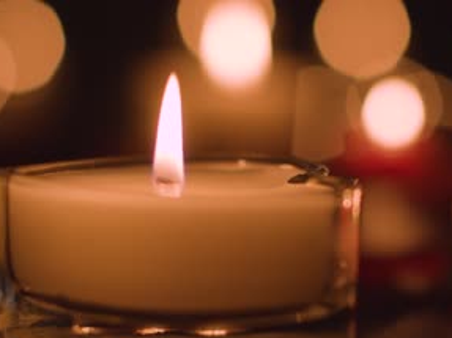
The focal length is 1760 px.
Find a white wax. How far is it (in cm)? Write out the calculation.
Location: (174, 238)
Endpoints: (10, 235), (334, 241)
Apparent size = √((334 − 10)² + (241 − 235)²) = 324 px
True size ≈ 5.2 cm
Distance from the camera = focal length × true size ÷ apparent size = 1760 × 5.2 ÷ 324 = 28.2 cm
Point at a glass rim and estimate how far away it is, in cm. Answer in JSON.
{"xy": [122, 161], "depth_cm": 31.8}
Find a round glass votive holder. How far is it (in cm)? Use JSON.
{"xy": [175, 264], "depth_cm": 28.0}
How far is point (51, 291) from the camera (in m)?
0.287
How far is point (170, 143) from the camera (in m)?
0.295
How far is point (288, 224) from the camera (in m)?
0.284
